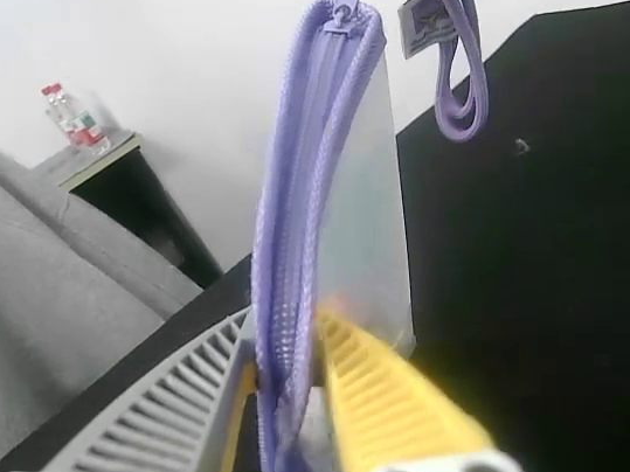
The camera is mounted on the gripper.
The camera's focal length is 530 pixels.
<question>Tell me the distance between the camera and the grey couch at (x=40, y=299). (in millimetres)</question>
<answer>The depth is 550 mm.</answer>
<question>Between the bottle at (x=76, y=123) and the grey couch at (x=40, y=299), what's the distance (millimetres)?</question>
<answer>roughly 1099 mm</answer>
<question>Which is closer to the camera if you compare point (x=2, y=5) and point (x=247, y=19)?</question>
<answer>I'd say point (x=247, y=19).</answer>
